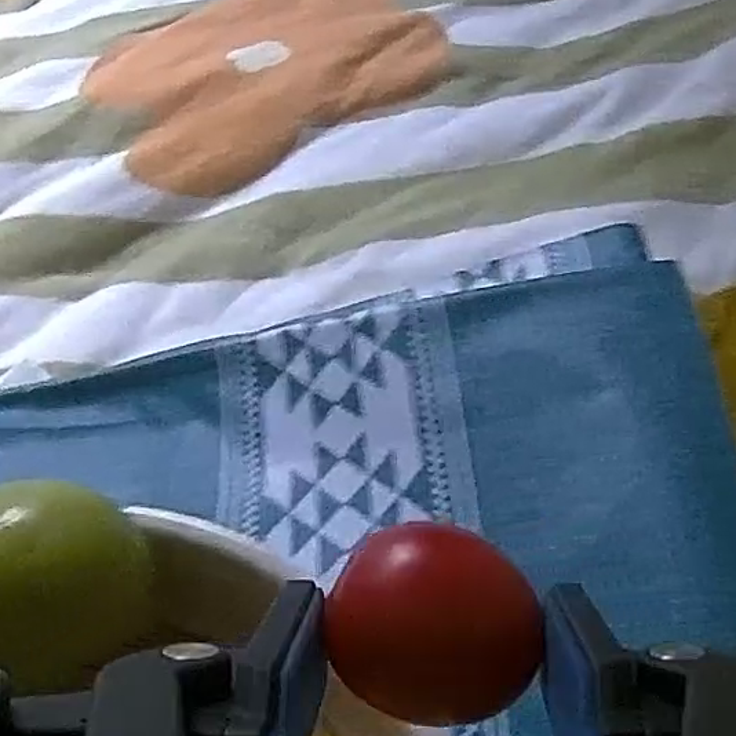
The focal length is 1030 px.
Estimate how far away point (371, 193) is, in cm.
65.8
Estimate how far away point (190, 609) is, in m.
0.232
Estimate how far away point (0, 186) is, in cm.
70.6
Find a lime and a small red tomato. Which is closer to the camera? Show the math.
Lime: pixel (39, 571), depth ≈ 20.3 cm
Small red tomato: pixel (429, 614), depth ≈ 13.0 cm
Comparison: 13.0 < 20.3
Closer: small red tomato
